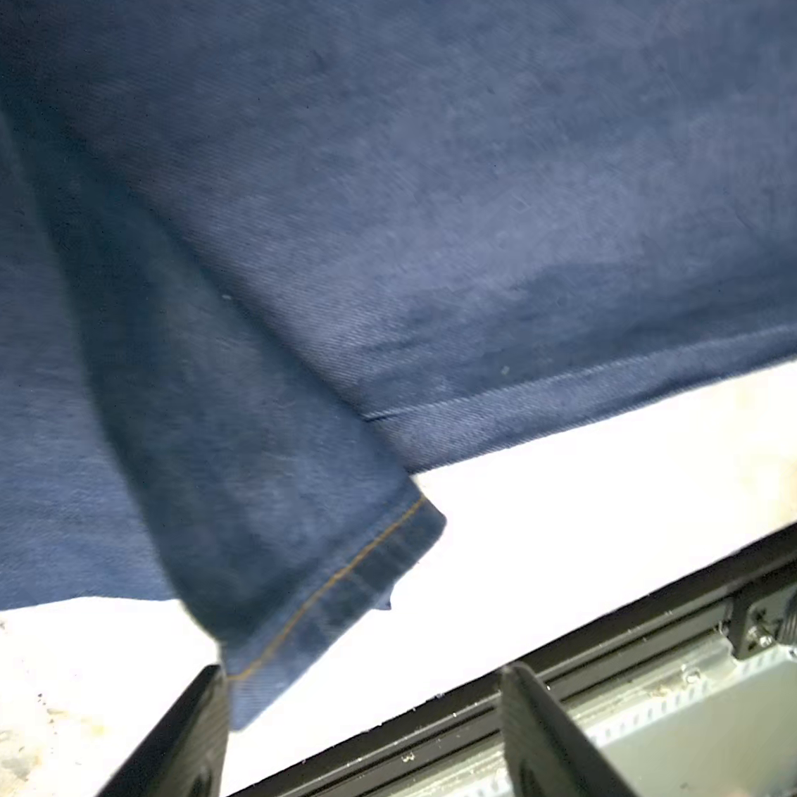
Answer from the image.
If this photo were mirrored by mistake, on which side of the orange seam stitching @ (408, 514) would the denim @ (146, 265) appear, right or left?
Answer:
right
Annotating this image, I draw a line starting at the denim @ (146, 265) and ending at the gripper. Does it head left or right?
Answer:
right
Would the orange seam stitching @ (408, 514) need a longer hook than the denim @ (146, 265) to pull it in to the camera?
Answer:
yes
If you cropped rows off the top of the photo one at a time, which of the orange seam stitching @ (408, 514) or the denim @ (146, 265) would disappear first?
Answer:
the denim
